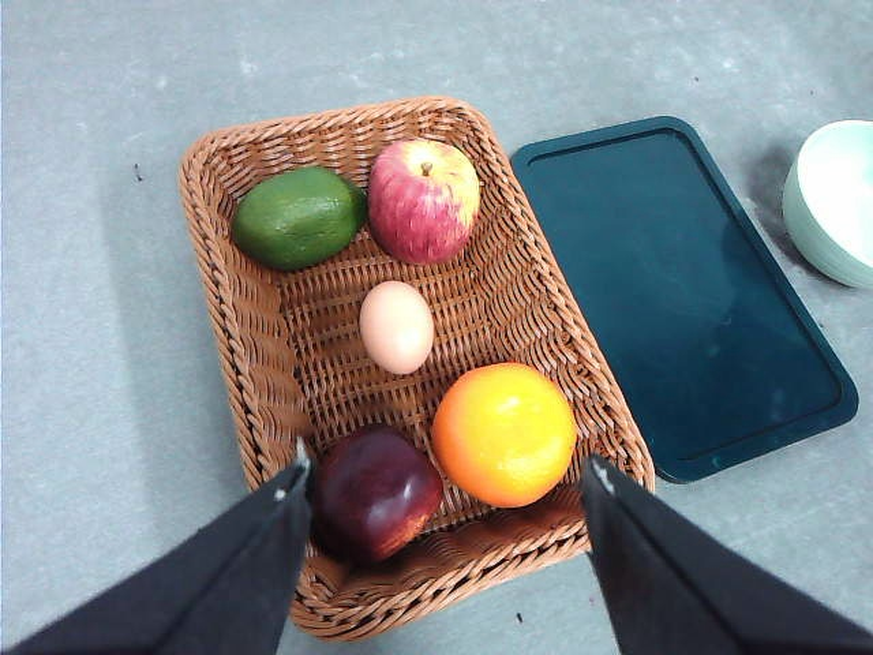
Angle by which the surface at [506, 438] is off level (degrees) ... 10 degrees
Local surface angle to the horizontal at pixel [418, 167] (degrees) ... 11 degrees
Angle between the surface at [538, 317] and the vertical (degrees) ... 25 degrees
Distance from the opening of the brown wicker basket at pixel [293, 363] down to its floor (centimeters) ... 5.7 centimetres
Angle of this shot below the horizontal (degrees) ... 64 degrees
